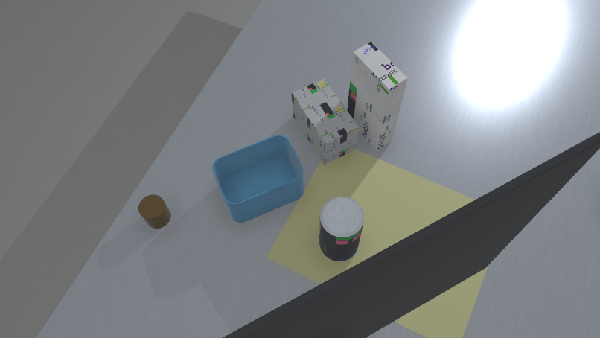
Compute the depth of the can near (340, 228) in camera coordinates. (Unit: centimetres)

77.2

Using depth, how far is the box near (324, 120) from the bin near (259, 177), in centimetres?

15.7

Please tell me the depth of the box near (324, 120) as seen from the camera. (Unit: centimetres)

91.4

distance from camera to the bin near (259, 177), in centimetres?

94.8

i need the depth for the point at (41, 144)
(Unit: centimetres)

195.7

